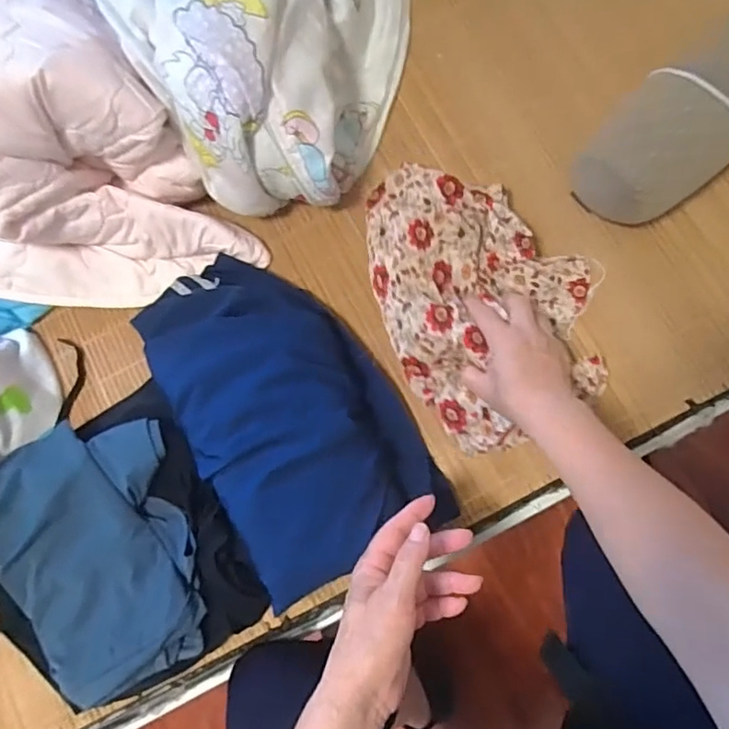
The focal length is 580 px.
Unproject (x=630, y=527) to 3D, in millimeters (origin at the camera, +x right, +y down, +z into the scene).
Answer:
(188, 115, 411)

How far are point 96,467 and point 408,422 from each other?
316mm

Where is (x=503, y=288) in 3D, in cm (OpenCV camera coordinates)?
(14.3, -7.8, 59.7)

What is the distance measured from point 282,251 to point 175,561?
0.345 meters

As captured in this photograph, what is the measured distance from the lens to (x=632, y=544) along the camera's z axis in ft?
1.335

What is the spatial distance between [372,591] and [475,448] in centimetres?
21.5

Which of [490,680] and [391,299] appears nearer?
[391,299]

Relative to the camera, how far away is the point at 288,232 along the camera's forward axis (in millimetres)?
663

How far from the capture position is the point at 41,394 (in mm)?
635

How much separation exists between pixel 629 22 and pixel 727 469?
0.802 m

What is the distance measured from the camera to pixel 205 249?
0.631m

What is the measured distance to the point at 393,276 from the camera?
0.559 metres

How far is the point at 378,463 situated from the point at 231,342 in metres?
0.182

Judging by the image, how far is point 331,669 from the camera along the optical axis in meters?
0.382

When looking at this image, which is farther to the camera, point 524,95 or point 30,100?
point 524,95

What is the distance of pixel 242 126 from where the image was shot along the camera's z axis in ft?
1.739

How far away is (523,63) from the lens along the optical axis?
2.196 ft

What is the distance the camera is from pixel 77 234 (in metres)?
0.598

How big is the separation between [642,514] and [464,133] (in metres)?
0.452

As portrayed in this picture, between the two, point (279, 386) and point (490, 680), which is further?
point (490, 680)

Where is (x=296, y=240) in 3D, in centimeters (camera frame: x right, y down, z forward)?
(-7.7, -14.1, 66.0)

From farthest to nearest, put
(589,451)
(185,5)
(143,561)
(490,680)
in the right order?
(490,680) → (143,561) → (185,5) → (589,451)

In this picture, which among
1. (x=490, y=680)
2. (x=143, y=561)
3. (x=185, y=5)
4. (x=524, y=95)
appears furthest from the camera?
(x=490, y=680)
